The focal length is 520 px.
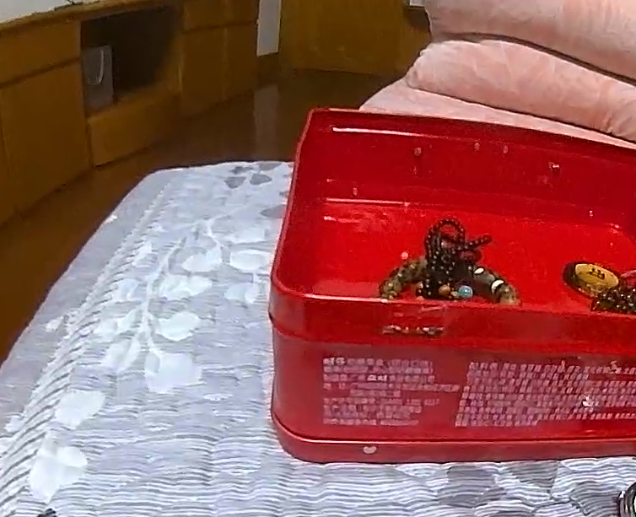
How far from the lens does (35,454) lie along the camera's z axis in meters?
0.169

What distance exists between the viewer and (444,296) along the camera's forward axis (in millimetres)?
245

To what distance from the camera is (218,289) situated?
0.870 ft

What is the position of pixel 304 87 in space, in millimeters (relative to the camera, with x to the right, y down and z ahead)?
(-117, -1069, 3113)

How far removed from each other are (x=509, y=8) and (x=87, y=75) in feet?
4.721

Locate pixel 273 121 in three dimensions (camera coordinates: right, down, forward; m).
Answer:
(-0.220, -0.646, 2.369)

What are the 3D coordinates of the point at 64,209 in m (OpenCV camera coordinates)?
(-0.822, -0.196, 1.542)

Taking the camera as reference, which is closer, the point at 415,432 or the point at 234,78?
the point at 415,432

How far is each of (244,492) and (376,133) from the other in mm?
247

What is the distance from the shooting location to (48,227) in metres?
1.443

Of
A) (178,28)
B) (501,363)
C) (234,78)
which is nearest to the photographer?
(501,363)

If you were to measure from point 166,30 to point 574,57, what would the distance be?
1750 mm

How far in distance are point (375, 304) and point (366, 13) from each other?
153.63 inches

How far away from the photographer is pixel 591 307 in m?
0.251

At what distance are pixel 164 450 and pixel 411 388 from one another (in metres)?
0.092

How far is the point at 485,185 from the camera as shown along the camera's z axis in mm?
351

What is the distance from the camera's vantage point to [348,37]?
12.098ft

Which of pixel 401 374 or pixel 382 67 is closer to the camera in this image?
pixel 401 374

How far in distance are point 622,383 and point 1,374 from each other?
26.1cm

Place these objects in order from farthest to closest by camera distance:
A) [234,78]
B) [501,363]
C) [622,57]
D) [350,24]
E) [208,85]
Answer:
[350,24], [234,78], [208,85], [622,57], [501,363]

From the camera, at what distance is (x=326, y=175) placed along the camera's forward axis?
0.351m

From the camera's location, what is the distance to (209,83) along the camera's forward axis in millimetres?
2378
